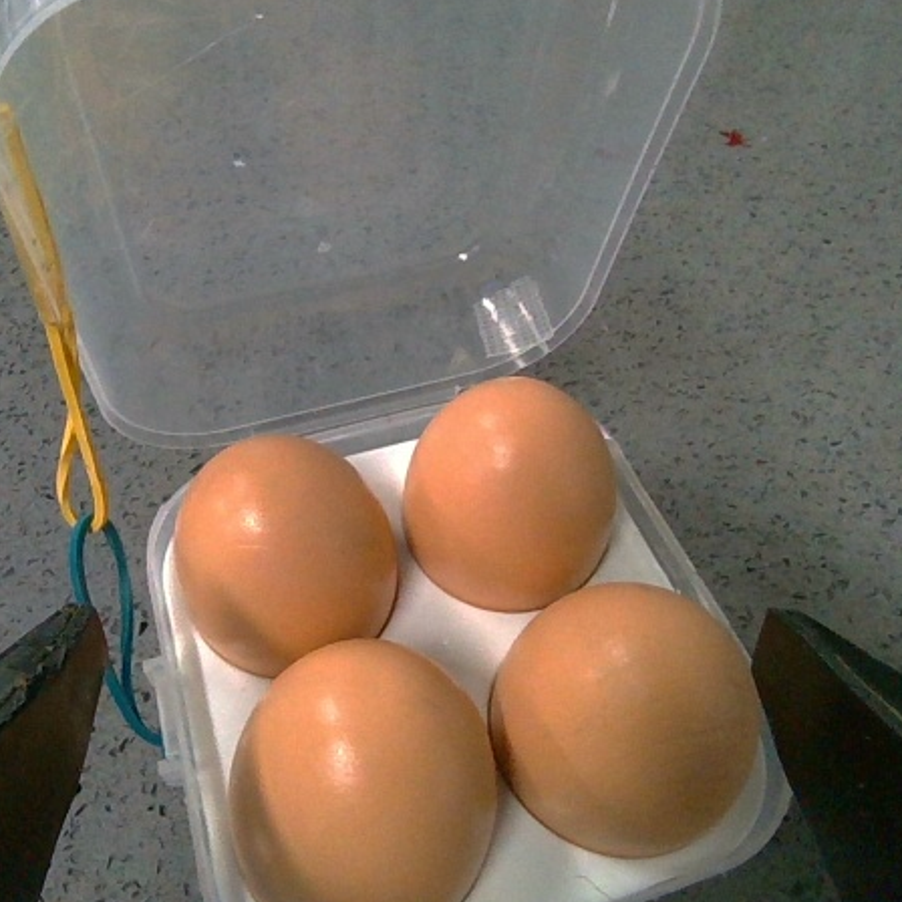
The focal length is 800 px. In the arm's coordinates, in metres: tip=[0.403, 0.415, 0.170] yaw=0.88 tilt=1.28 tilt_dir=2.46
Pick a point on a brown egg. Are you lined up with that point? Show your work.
Brown egg: pixel (625, 713)
Where the gripper would land if lowered straight down: (406, 702)
Gap right in the image ≈ 0.033 m
Gap up in the image ≈ 0.000 m
Image right, in the arm's axes = (cos(yaw), sin(yaw)) = (cos(0.88), sin(0.88)) = (0.637, 0.771)
Image up, in the arm's axes = (-sin(yaw), cos(yaw)) = (-0.771, 0.637)
Move = gap right × image right + gap up × image up = 0.033 × (0.637, 0.771) + 0.000 × (-0.771, 0.637) = (0.021, 0.025) m
Goal = tip + move = (0.403, 0.415) + (0.021, 0.025) = (0.424, 0.440) m
Distance to move = √(0.021² + 0.025²) = 0.033 m
Lined up (within 0.02 m)? 0.033 ≥ 0.02, so no
